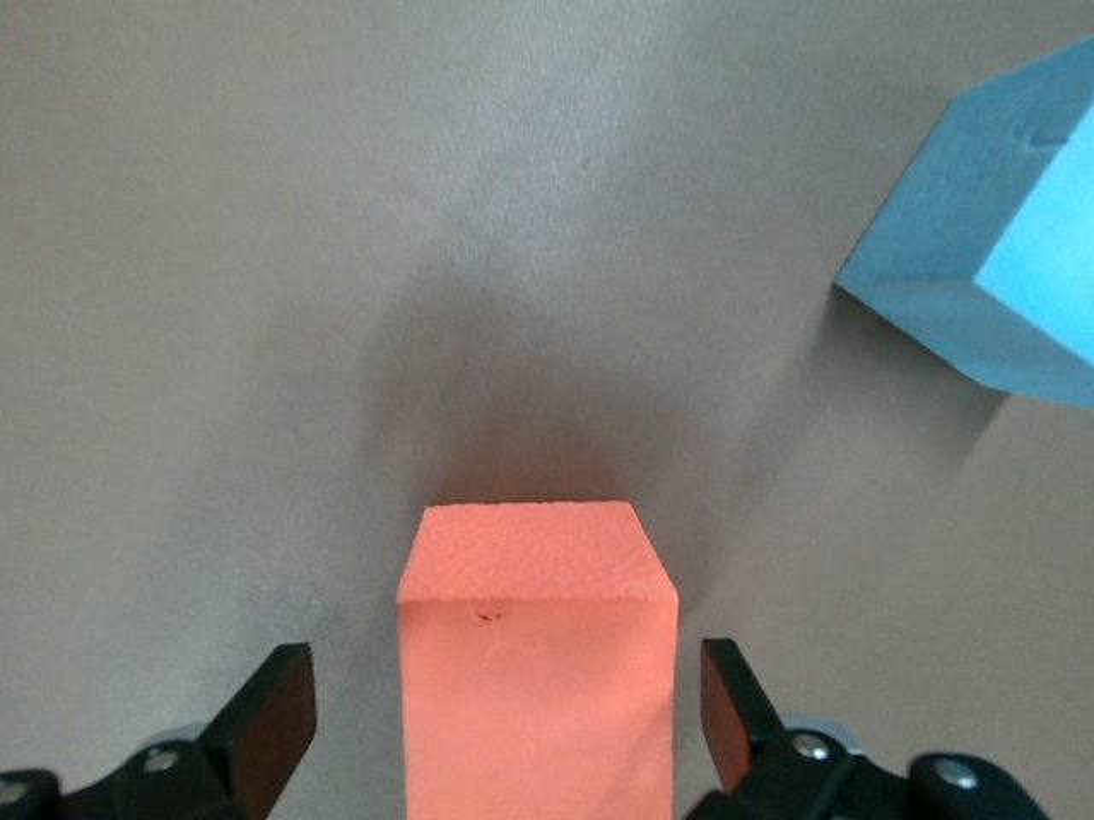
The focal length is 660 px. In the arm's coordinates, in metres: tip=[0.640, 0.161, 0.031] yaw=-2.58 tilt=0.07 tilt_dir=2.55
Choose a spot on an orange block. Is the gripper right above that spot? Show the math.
Orange block: pixel (534, 675)
Where the gripper would land: (507, 653)
Offset right in the image ≈ 0.006 m
Offset up in the image ≈ 0.008 m, after correcting for the viewing angle (in raw pixels, the point is below the landing spot)
Image right, in the arm's axes = (cos(yaw), sin(yaw)) = (cos(-2.58), sin(-2.58)) = (-0.846, -0.533)
Image up, in the arm's axes = (-sin(yaw), cos(yaw)) = (0.533, -0.846)
Move = offset right × image right + offset up × image up = 0.006 × (-0.846, -0.533) + 0.008 × (0.533, -0.846) = (-0.001, -0.010) m
Target = tip + move = (0.640, 0.161) + (-0.001, -0.010) = (0.639, 0.151) m
Distance to move = √((-0.001)² + (-0.010)²) = 0.010 m
Lined up (within 0.02 m)? 0.010 < 0.02, so yes
